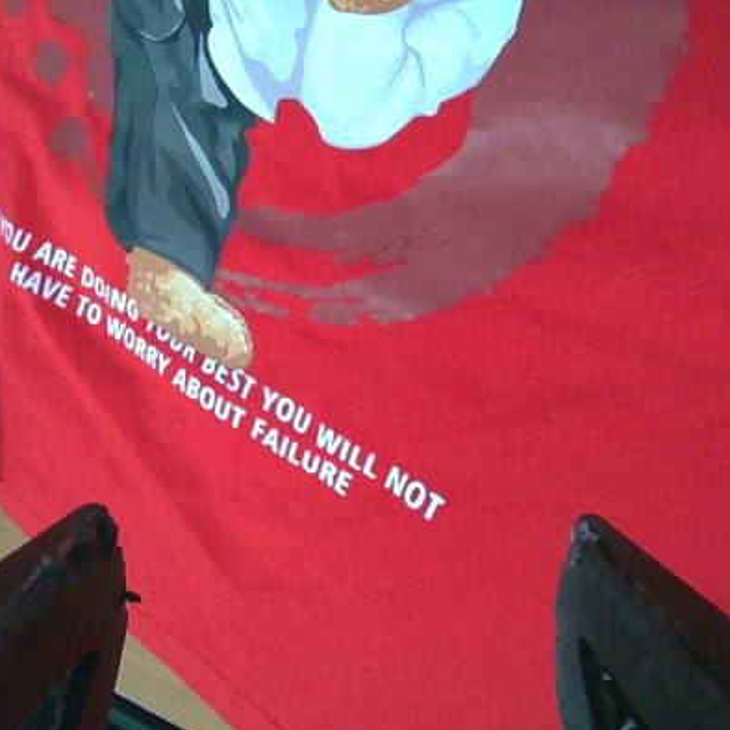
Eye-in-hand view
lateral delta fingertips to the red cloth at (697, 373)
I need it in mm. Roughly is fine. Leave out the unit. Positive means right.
+88
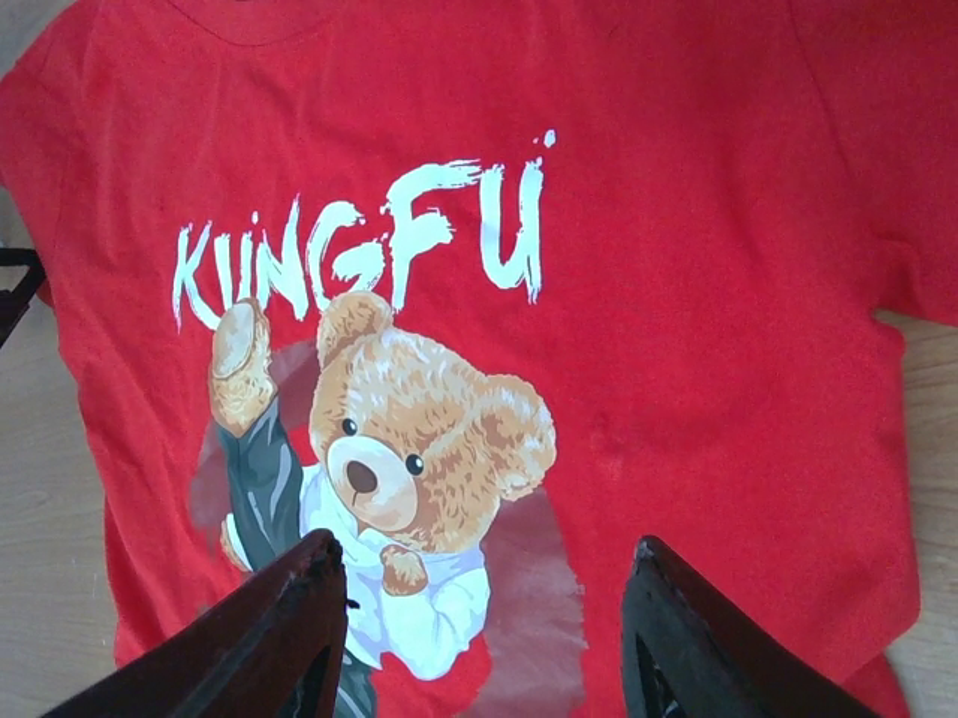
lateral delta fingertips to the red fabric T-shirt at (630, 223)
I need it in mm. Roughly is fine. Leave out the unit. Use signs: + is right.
+48
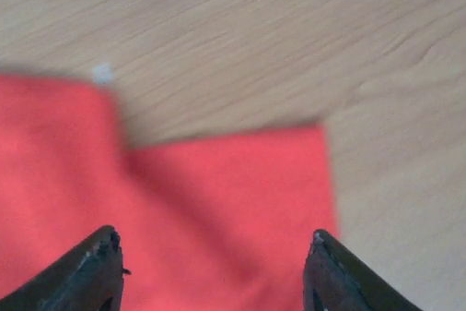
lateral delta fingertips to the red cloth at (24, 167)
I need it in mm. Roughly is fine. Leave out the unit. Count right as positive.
-106
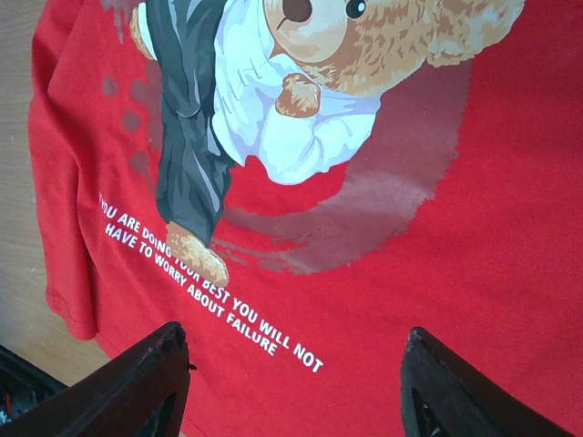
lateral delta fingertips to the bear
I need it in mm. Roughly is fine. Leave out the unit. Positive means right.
-12
